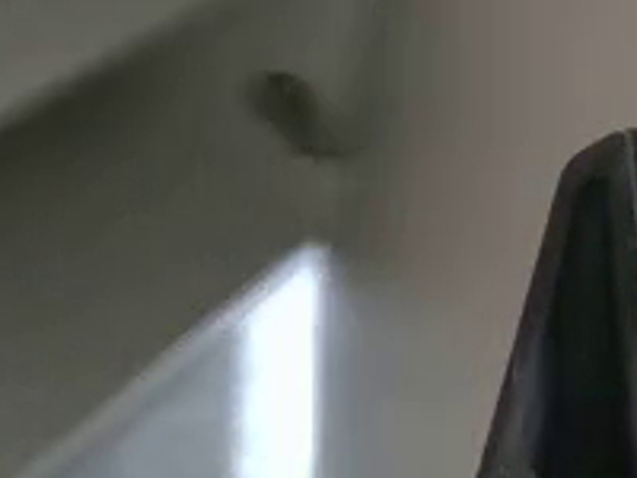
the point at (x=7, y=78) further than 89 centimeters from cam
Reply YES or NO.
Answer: NO
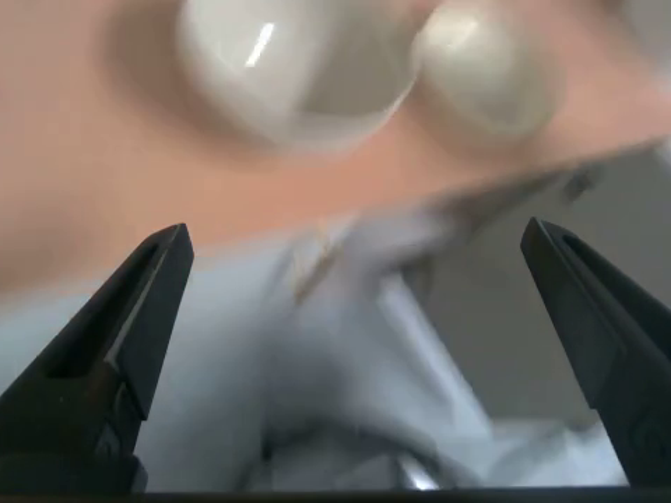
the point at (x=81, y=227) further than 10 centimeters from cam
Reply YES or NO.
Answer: YES
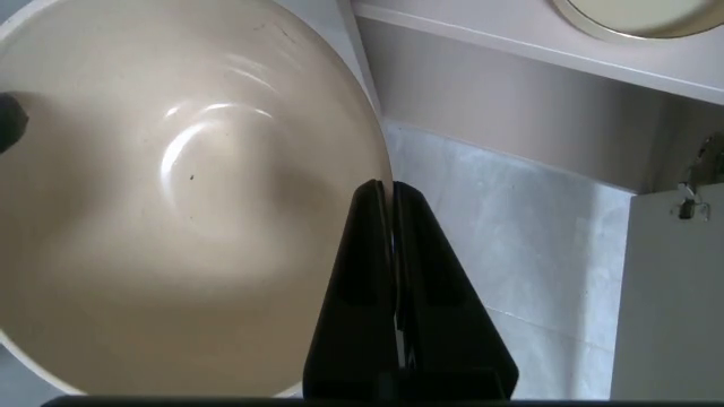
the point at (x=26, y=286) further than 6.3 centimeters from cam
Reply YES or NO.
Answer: YES
